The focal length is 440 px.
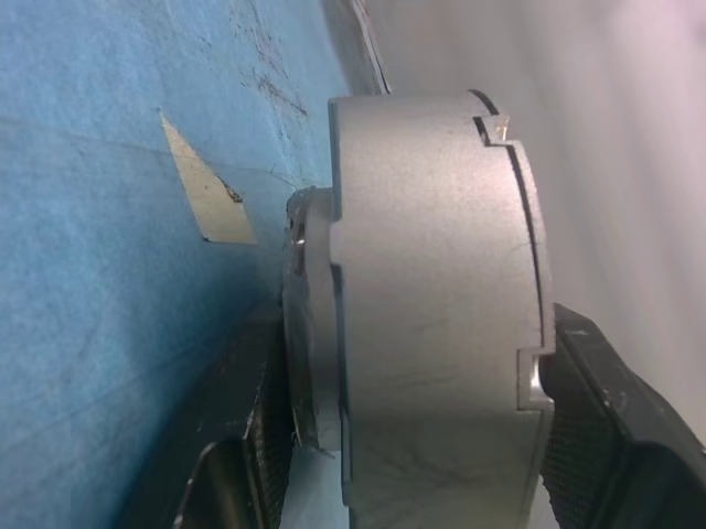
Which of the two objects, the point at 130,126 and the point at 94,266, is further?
the point at 130,126

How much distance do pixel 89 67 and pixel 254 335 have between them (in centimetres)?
6.0

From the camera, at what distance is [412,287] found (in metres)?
0.062

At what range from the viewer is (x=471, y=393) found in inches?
2.44

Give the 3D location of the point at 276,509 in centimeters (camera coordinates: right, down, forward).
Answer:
(-1.3, 4.2, 7.4)

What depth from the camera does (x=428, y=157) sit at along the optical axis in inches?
2.72

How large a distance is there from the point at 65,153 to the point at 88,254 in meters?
0.018

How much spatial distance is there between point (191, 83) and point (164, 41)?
1.2 cm

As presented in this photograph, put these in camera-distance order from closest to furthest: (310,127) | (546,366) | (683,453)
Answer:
(683,453) < (546,366) < (310,127)

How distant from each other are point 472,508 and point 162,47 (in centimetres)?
12.5

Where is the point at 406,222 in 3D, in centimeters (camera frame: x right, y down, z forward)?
(0.8, -0.7, 6.4)

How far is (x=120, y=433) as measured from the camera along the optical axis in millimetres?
63

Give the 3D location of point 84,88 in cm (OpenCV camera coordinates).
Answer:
(-5.0, -3.3, 7.8)

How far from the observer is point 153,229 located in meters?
0.083

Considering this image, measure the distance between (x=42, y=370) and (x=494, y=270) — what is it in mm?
62

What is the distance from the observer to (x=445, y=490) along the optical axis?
6.9 cm

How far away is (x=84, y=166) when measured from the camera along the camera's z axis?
2.86 inches

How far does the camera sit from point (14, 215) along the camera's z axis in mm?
59

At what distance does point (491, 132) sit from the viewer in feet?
0.236

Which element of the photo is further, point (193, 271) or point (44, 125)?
point (193, 271)

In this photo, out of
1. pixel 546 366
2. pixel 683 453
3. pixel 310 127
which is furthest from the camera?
pixel 310 127

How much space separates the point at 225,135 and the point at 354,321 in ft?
0.302

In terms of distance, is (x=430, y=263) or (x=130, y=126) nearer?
(x=430, y=263)
